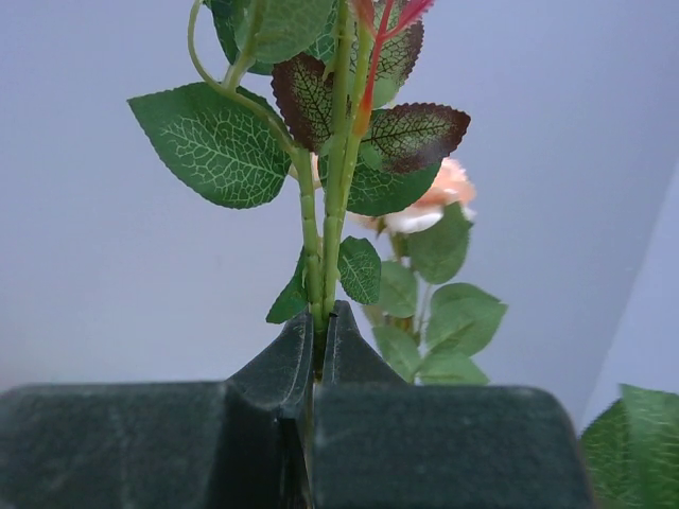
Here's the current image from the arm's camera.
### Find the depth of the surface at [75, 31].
41.6 cm.

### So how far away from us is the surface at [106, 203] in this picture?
48.5 cm.

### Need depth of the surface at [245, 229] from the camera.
50.2 cm.

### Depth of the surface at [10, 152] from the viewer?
45.9 cm.

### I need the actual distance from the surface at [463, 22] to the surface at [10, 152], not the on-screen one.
51.0 cm.

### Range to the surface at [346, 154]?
11.9 cm.

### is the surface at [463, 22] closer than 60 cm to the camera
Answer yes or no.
Yes.

